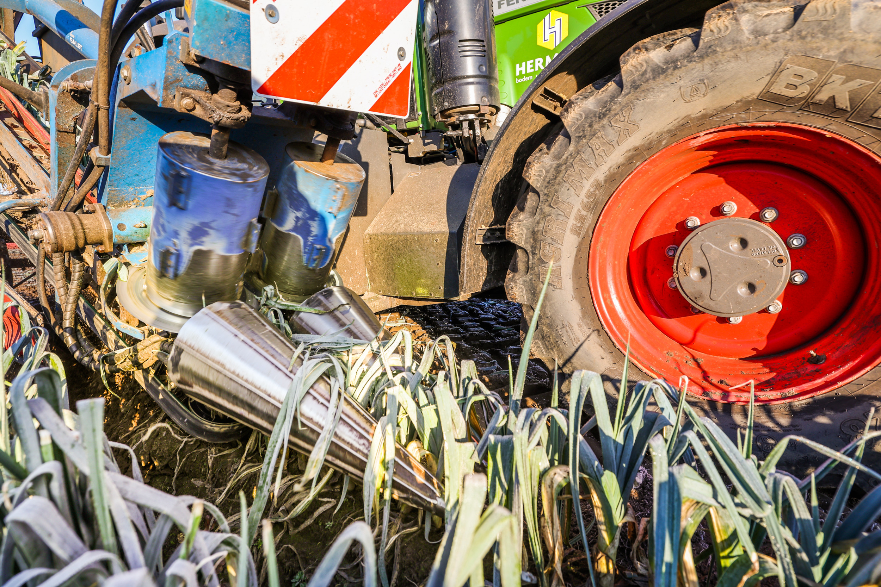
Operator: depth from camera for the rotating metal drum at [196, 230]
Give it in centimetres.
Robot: ~128.5 cm
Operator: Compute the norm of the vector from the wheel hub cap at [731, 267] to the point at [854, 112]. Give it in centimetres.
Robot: ~38.8 cm
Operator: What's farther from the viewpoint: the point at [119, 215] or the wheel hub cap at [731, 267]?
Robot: The point at [119, 215]
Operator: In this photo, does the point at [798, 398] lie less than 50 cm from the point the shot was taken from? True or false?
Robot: False
